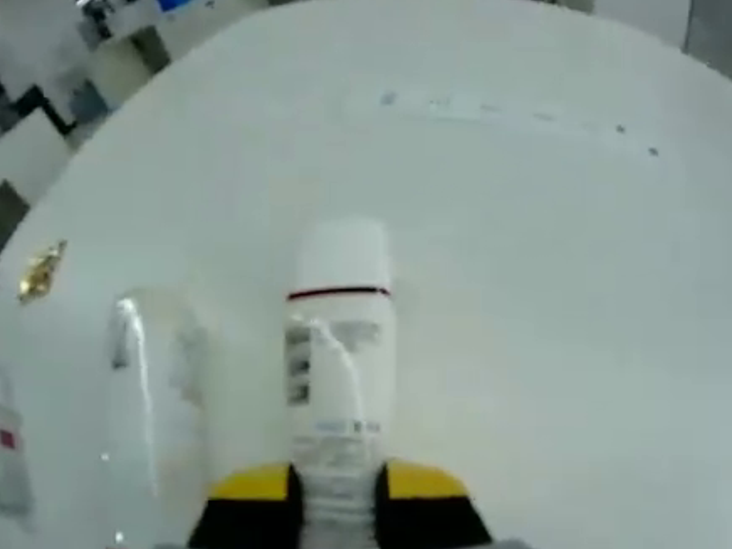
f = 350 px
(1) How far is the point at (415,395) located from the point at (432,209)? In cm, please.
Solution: 10.5 cm
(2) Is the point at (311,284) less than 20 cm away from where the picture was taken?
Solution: yep
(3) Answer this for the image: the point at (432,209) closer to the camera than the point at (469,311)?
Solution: nope
